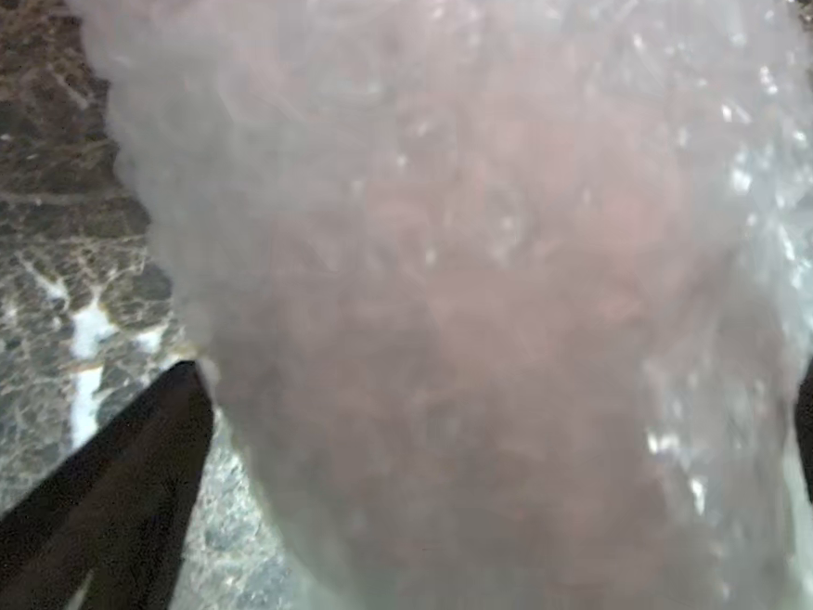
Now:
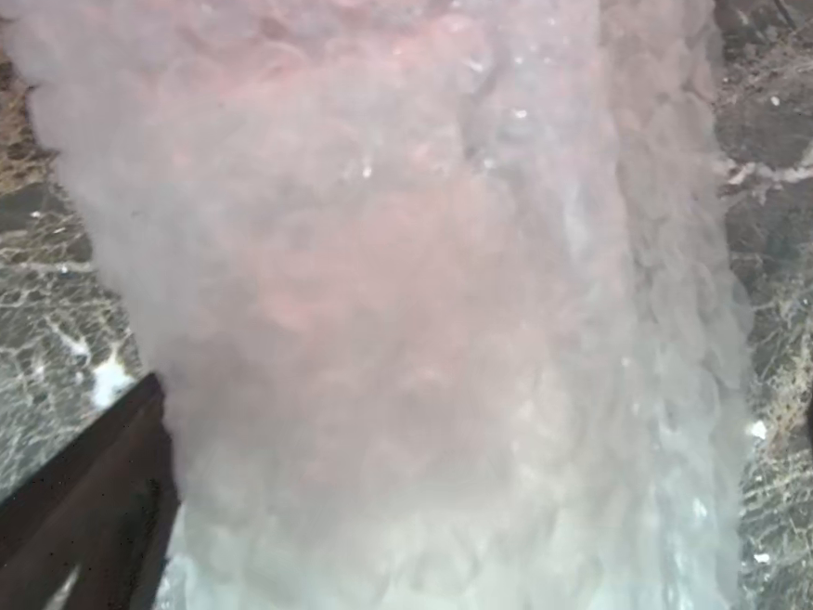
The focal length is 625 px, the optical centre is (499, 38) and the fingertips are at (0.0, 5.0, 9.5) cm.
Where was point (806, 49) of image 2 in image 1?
out of view
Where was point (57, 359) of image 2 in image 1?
[31, 302]
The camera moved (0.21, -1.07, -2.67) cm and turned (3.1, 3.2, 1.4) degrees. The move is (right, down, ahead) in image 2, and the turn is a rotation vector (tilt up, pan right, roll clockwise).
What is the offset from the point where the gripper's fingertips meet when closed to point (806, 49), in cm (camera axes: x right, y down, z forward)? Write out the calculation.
Same point in image 1: out of view, so can't triangulate
Estimated depth ~ 22.0 cm
Right of the camera = (x - centre x) * depth / focal length = (806 - 499) * 22.0 / 625 = 10.8 cm
Down from the camera = (y - centre y) * depth / focal length = (49 - 38) * 22.0 / 625 = 0.4 cm
Offset = (right, down, depth) - fingertips = (10.8, 0.4, 22.0) - (0.0, 5.0, 9.5) = (10.8, -4.6, 12.5) cm
Between the fingers? no
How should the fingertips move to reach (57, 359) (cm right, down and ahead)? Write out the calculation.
Same point in image 1: (31, 302)
Lens distortion: small
Without the rotation = (31, 302) rotated by (-3.1, -3.2, -1.4) degrees = (-32, 369)
Shift in x = -32 - 57 = -89 px
Pixels from centre = -32 - 499 = -531 px
Depth = (focal length * move right - pixels from centre * move ahead) / shift = (625 * 0.21 - (-531) * (-2.67)) / (-89) = (131.25 - 1417.77) / (-89) = -1286.52 / (-89) = 14.5 cm
Right of the camera ~ -10.3 cm
Down from the camera ~ 7.0 cm
Offset = (right, down, depth) - fingertips = (-10.3, 7.0, 14.5) - (0.0, 5.0, 9.5) = (-10.3, 2.0, 5.0) cm
Between the fingers? no
